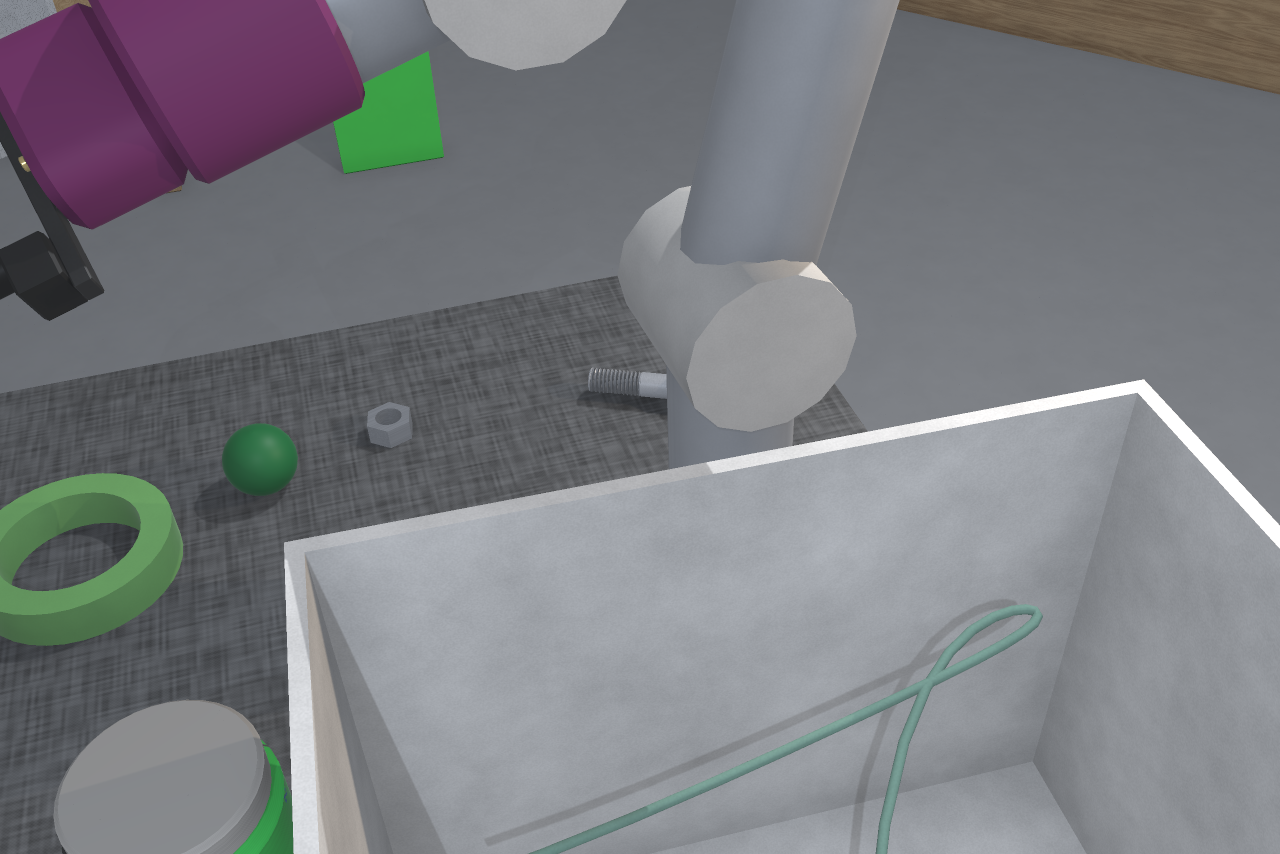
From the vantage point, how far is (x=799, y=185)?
18.71 inches

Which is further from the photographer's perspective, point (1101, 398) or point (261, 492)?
point (261, 492)

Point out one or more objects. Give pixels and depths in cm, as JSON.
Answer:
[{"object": "ball", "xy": [259, 459], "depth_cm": 70.7}]

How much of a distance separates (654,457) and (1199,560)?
0.38 metres

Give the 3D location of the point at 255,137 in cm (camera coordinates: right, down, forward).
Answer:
(-12.5, -9.4, 40.2)

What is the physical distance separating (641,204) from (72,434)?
1.59 m

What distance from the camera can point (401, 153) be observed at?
2.40m

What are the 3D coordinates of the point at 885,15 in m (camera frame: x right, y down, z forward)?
(0.089, -0.149, 0.447)

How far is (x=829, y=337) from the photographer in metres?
0.51

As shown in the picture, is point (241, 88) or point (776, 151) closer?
point (241, 88)

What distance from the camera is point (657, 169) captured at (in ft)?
7.79

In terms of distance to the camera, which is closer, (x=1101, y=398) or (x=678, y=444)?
(x=1101, y=398)

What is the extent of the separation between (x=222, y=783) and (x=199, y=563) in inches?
11.53

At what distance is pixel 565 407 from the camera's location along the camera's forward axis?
790 mm

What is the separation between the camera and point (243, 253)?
218.7 centimetres

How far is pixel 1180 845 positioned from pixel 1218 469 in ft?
0.50

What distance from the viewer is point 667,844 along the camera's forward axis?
541 millimetres

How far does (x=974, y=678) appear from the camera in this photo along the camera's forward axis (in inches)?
20.40
